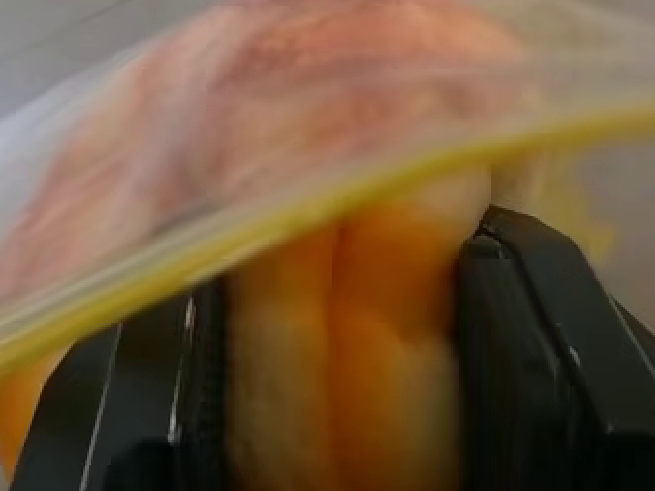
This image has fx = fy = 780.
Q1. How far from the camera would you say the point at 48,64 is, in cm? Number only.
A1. 34.1

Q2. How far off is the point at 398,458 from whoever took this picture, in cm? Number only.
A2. 7.2

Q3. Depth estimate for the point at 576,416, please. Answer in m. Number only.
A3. 0.065

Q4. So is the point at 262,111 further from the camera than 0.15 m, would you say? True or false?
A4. false

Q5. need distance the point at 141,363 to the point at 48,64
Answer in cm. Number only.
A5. 31.2

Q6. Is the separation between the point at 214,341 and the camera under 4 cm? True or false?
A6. false

